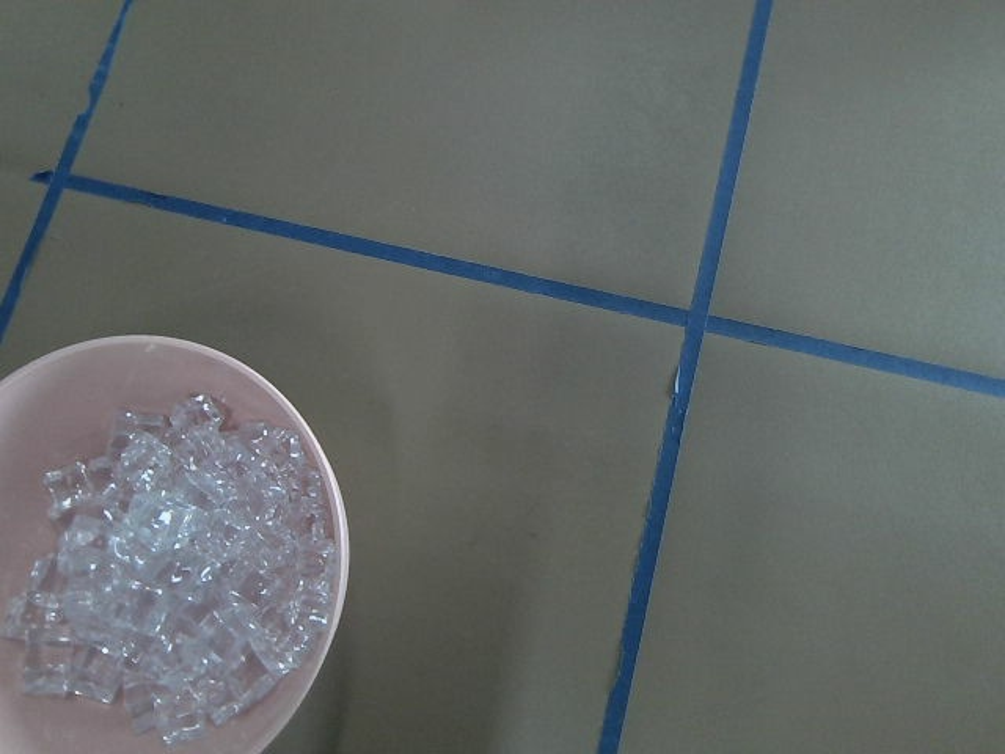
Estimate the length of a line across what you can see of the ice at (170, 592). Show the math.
Physical span ≈ 14.4 cm
Endpoints: (127, 710), (231, 429)
Span in the image = √((231 − 127)² + (710 − 429)²) = 300 px
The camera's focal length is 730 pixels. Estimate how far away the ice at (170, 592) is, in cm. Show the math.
Depth = focal length × physical span ÷ span in the image = 730 × 14.4 ÷ 300 = 35.0 cm
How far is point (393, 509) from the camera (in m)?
0.403
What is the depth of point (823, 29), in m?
0.451
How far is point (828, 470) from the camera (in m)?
0.396
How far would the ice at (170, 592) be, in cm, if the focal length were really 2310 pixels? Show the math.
Depth = focal length × physical span ÷ span in the image = 2310 × 14.4 ÷ 300 = 110.9 cm
